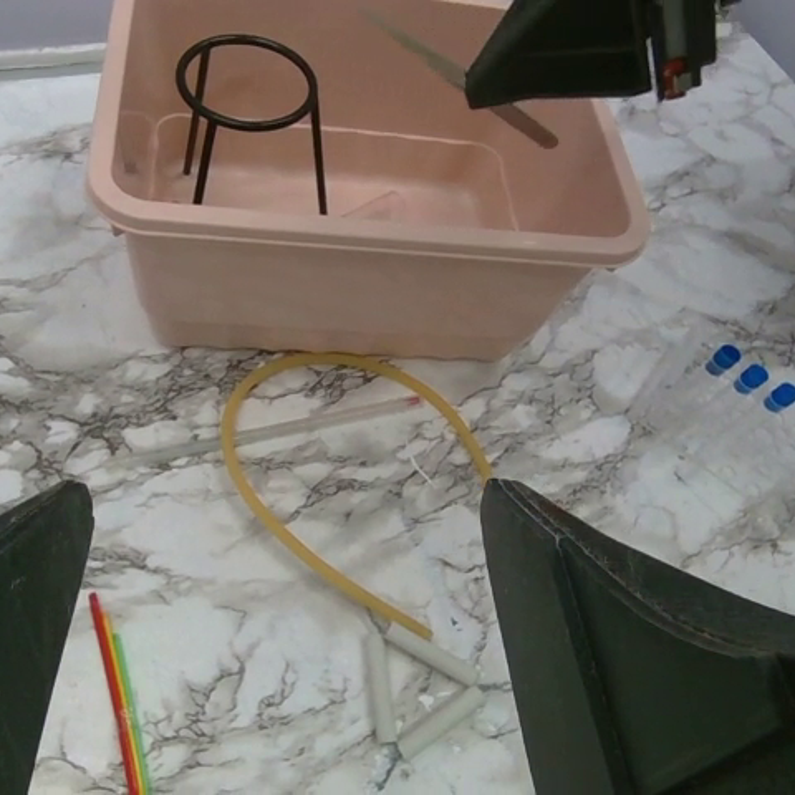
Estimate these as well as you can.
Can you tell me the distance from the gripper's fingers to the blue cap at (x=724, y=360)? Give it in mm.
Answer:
368
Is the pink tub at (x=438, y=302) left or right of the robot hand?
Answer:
right
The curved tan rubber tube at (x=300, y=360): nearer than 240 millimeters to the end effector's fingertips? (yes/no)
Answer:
No.
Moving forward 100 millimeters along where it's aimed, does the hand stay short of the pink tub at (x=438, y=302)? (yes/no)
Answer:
Yes.
